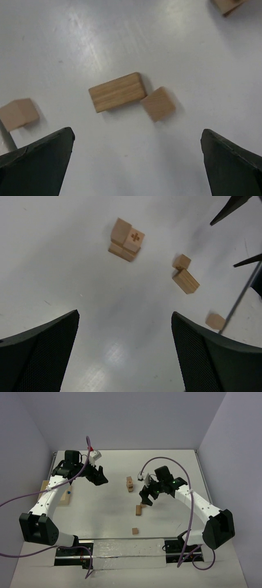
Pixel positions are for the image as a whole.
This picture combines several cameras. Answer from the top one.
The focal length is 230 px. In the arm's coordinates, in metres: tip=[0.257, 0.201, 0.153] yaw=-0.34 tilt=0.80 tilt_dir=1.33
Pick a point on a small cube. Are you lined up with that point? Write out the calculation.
Small cube: pixel (157, 103)
Where the gripper would land if it went straight down: (150, 114)
Gap right in the picture: about 0.009 m
Gap up in the picture: about 0.013 m
Picture right, in the arm's axes = (cos(yaw), sin(yaw)) = (cos(-0.34), sin(-0.34)) = (0.943, -0.333)
Picture up, in the arm's axes = (-sin(yaw), cos(yaw)) = (0.333, 0.943)
Move = gap right * picture right + gap up * picture up = 0.009 * (0.943, -0.333) + 0.013 * (0.333, 0.943) = (0.013, 0.009) m
Goal = tip + move = (0.257, 0.201) + (0.013, 0.009) = (0.270, 0.210) m
Distance to move = sqrt(0.013^2 + 0.009^2) = 0.016 m
Lined up (within 0.02 m)? 0.016 < 0.02, so yes
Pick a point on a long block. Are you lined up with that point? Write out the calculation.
Long block: pixel (118, 92)
Where the gripper would land if it went straight down: (150, 114)
Gap right in the picture: about -0.037 m
Gap up in the picture: about 0.025 m
Picture right, in the arm's axes = (cos(yaw), sin(yaw)) = (cos(-0.34), sin(-0.34)) = (0.943, -0.333)
Picture up, in the arm's axes = (-sin(yaw), cos(yaw)) = (0.333, 0.943)
Move = gap right * picture right + gap up * picture up = -0.037 * (0.943, -0.333) + 0.025 * (0.333, 0.943) = (-0.027, 0.036) m
Goal = tip + move = (0.257, 0.201) + (-0.027, 0.036) = (0.230, 0.237) m
Distance to move = sqrt((-0.027)^2 + 0.036^2) = 0.045 m
Lined up (within 0.02 m)? 0.045 >= 0.02, so no
